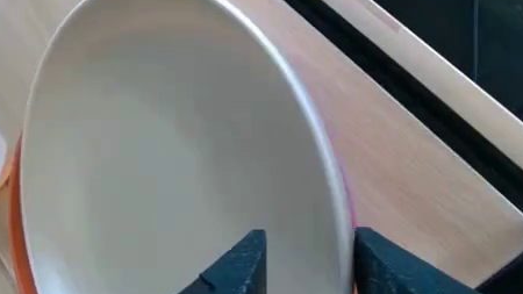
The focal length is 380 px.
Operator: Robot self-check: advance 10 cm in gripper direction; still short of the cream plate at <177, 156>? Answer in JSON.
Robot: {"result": false}
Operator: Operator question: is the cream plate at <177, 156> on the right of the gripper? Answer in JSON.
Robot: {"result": false}
